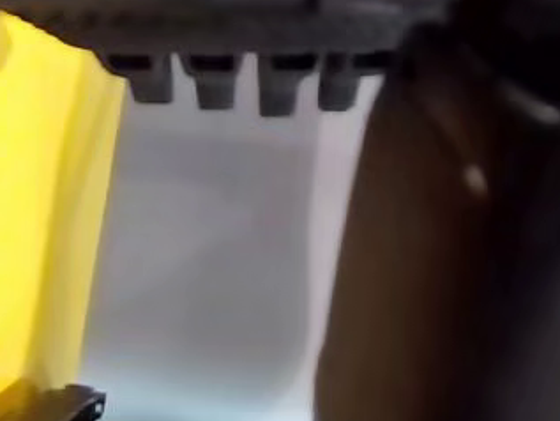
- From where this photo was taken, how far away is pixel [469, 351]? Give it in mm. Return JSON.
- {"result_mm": 57}
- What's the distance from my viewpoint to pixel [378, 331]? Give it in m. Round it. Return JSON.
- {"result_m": 0.07}
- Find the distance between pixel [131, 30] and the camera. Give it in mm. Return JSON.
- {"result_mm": 63}
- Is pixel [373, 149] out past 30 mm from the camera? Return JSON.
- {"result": true}
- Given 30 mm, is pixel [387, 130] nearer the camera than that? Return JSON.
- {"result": false}
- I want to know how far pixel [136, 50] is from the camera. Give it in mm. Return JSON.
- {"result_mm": 72}
